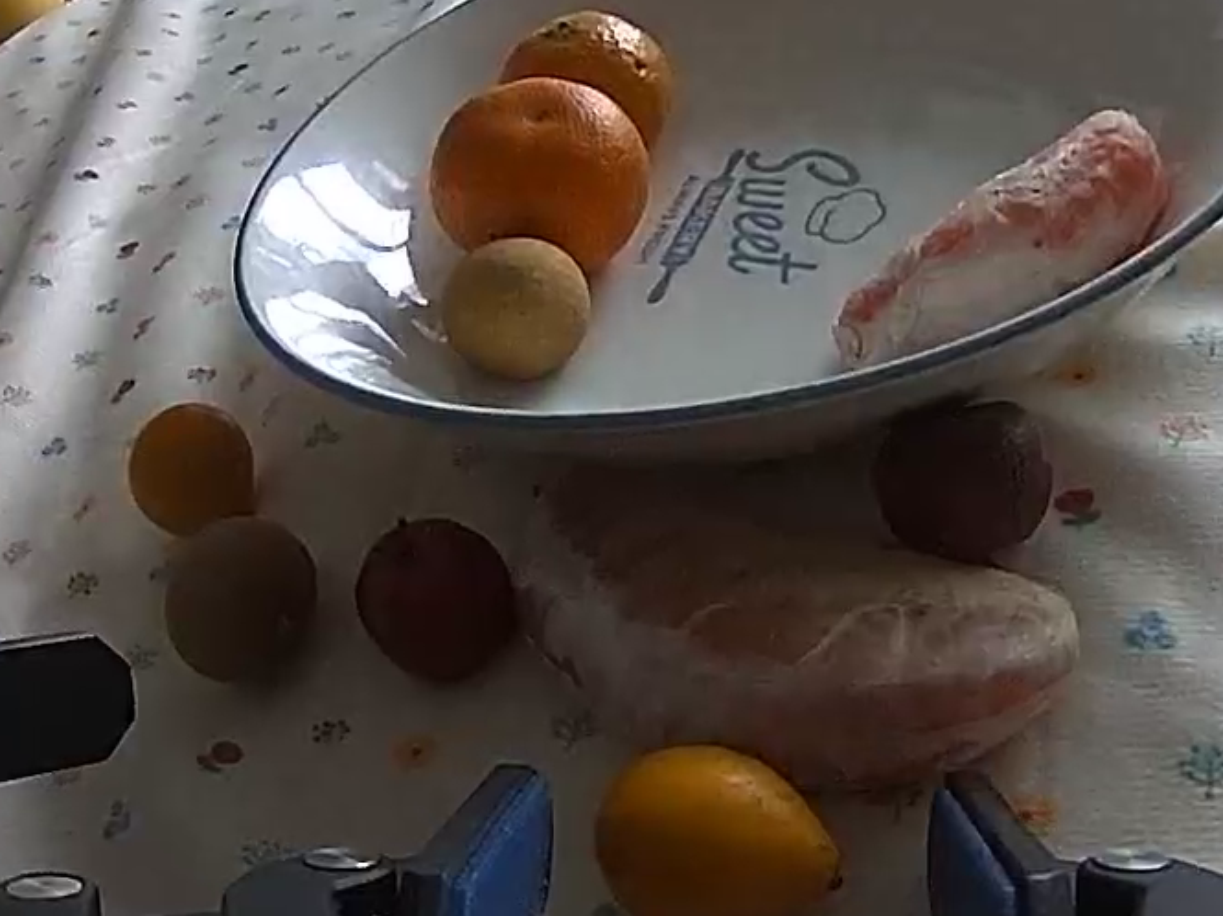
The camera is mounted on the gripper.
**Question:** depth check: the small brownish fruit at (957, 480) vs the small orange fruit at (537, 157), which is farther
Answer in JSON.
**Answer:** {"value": "small orange fruit"}

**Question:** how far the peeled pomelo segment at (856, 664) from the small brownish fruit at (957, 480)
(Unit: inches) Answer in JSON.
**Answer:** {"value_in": 1.4}

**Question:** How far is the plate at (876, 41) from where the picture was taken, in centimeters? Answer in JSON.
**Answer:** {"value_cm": 31.1}

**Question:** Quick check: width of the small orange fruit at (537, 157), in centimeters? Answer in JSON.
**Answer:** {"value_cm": 4.3}

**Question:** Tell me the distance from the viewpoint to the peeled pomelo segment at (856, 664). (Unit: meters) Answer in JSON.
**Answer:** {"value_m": 0.172}

